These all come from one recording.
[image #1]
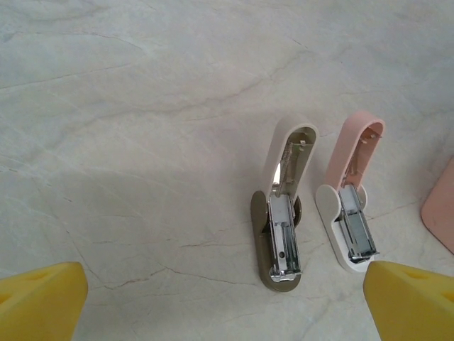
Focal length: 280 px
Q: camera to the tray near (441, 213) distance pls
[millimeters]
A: 216
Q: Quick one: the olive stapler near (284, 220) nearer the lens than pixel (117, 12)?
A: Yes.
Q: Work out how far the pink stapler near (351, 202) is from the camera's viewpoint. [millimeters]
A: 203
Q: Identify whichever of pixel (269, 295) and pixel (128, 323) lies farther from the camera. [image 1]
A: pixel (269, 295)
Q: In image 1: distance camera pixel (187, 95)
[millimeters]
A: 232
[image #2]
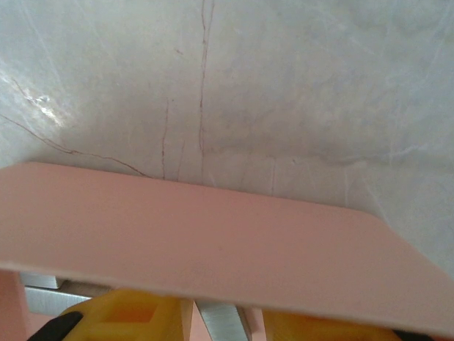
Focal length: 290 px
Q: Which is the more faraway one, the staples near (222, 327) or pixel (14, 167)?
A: staples near (222, 327)
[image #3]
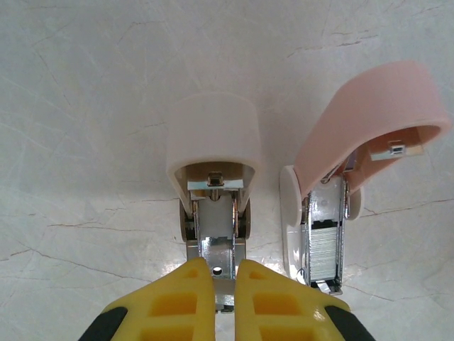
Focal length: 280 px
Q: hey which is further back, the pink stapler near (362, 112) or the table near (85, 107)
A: table
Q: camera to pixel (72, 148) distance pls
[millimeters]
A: 123
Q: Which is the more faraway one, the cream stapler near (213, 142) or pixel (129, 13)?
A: pixel (129, 13)
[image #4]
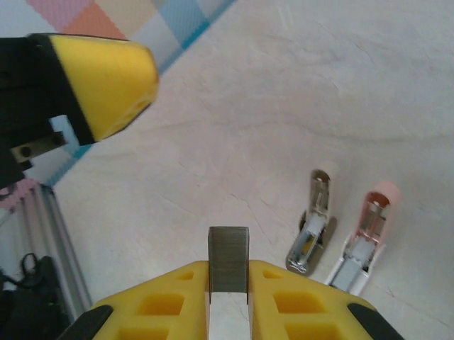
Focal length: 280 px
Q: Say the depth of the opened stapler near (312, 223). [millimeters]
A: 262
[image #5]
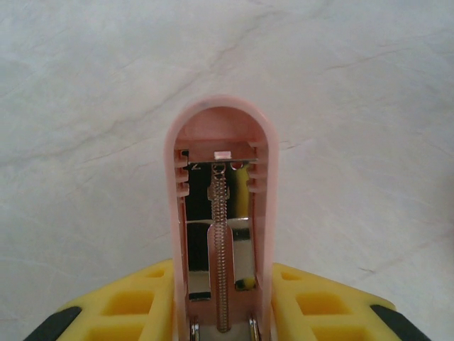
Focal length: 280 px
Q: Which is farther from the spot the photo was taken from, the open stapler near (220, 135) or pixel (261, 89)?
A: pixel (261, 89)
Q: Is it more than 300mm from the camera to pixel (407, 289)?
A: No.
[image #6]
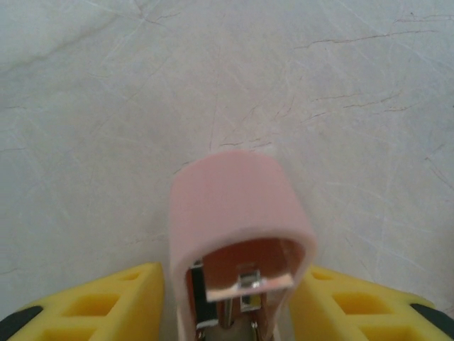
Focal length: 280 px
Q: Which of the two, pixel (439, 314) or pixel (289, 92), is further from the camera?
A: pixel (289, 92)
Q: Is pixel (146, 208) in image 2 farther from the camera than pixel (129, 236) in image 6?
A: No.
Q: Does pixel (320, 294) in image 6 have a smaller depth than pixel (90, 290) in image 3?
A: Yes.
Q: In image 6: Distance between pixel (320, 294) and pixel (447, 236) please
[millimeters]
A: 83
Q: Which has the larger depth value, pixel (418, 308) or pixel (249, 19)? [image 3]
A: pixel (418, 308)
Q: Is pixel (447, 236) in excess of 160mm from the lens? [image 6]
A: No.
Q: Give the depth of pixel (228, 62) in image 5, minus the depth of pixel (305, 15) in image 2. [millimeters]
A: 122
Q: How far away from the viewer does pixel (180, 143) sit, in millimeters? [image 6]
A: 107
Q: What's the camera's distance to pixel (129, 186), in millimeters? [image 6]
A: 101
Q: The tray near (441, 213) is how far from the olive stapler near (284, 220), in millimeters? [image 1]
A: 135
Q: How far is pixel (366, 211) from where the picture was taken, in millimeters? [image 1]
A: 227
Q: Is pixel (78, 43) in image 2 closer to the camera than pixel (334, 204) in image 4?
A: Yes.
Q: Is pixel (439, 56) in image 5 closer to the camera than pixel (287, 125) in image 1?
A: No.
